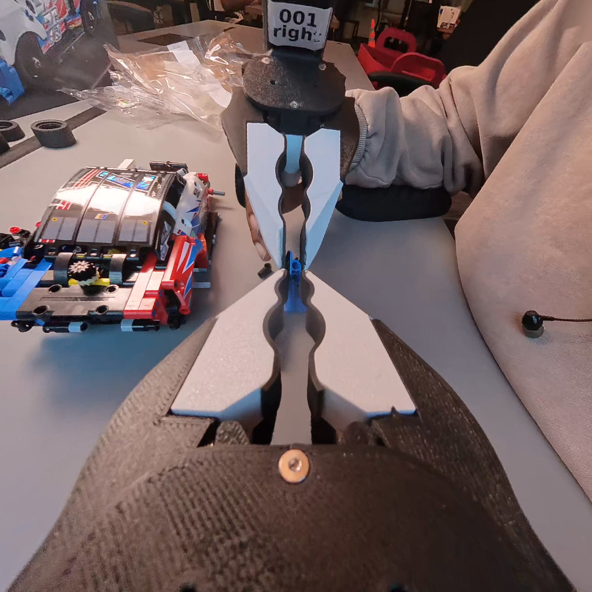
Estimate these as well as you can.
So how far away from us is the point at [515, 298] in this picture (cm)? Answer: roughly 21.3 cm
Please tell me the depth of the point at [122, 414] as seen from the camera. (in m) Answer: roughly 0.063 m
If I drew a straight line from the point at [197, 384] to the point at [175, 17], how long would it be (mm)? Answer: roughly 3242 mm
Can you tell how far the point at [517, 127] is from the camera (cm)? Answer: roughly 26.1 cm
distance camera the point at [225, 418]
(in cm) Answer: roughly 6.3 cm
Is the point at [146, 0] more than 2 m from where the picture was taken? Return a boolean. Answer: false
